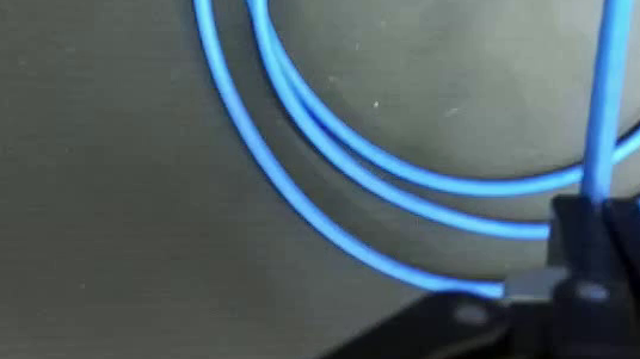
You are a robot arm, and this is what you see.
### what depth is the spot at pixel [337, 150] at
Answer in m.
The estimated depth of the spot at pixel [337, 150] from the camera is 0.324 meters.

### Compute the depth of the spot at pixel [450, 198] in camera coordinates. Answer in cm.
Relative to the camera, the spot at pixel [450, 198] sits at a depth of 33.3 centimeters.

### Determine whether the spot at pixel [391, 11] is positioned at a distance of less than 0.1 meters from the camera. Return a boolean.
False

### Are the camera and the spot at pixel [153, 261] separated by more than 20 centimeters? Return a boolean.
True

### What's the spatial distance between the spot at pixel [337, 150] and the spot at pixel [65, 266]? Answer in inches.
The straight-line distance between the spot at pixel [337, 150] and the spot at pixel [65, 266] is 4.5 inches.

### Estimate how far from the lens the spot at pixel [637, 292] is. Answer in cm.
Relative to the camera, the spot at pixel [637, 292] sits at a depth of 13.0 centimeters.

